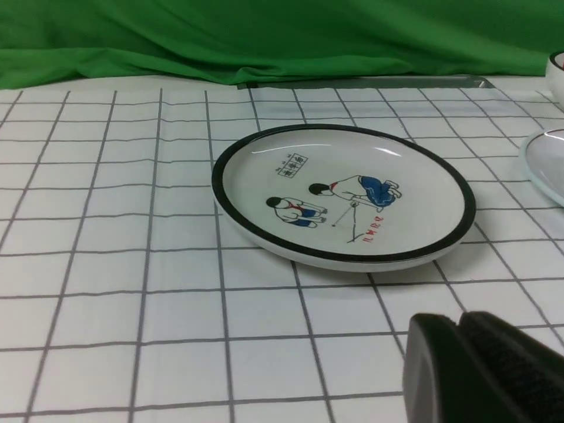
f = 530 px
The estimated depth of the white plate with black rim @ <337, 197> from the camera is 40.6 cm.
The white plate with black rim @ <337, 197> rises 2.4 cm from the table.
